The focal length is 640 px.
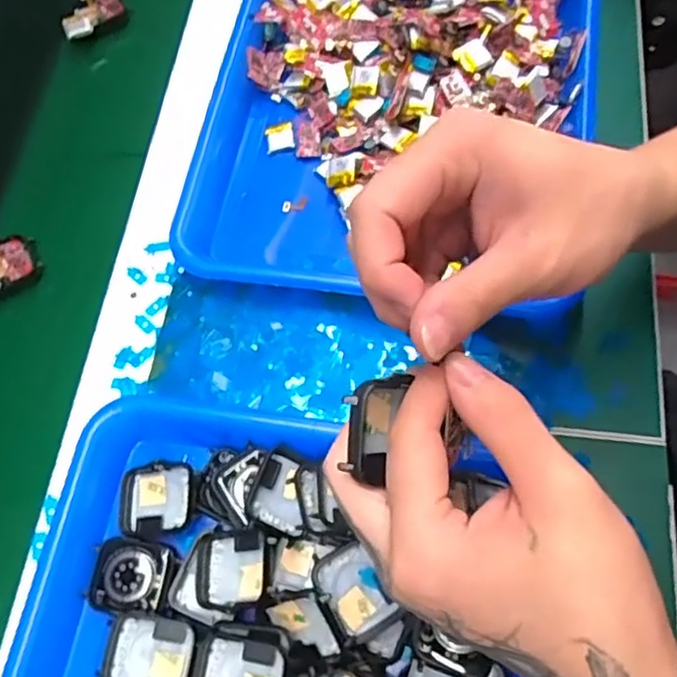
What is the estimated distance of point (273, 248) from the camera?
409 millimetres

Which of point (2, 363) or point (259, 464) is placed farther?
point (2, 363)

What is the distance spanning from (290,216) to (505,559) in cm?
28.6

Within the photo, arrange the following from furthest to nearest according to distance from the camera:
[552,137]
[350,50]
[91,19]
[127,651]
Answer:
[91,19]
[350,50]
[127,651]
[552,137]

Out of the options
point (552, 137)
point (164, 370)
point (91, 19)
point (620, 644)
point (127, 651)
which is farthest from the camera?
point (91, 19)

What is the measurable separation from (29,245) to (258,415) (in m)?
0.210

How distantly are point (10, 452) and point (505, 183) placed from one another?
0.361 metres

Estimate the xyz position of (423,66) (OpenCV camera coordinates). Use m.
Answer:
(0.055, -0.174, 0.413)

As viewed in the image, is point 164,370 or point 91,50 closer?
point 164,370

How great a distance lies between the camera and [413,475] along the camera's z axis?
19.7 cm

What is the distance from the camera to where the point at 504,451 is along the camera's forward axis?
0.664 feet

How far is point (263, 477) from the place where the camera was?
1.081 ft

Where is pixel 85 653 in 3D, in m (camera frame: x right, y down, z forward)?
(-0.128, 0.160, 0.320)

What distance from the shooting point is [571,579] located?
18.4 centimetres

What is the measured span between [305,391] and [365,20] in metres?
0.259

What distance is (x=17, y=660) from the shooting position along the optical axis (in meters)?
0.301

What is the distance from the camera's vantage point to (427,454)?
0.201 metres

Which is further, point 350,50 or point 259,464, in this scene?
point 350,50

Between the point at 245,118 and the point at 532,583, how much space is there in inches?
14.30

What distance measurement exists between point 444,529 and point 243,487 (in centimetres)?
16.4

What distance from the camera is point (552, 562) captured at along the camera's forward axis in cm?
18.5

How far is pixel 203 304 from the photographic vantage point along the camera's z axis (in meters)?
0.401

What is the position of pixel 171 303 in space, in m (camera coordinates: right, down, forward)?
(-0.104, -0.021, 0.402)
